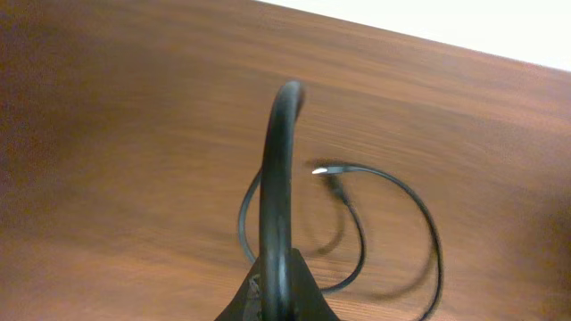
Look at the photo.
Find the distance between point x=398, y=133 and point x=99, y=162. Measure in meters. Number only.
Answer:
0.381
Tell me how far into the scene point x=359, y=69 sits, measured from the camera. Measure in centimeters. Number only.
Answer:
44.8
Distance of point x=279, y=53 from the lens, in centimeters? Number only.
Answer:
44.0
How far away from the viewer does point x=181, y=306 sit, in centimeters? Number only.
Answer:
28.1
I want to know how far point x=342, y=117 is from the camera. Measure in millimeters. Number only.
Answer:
404
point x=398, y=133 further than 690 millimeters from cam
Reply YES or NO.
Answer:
NO
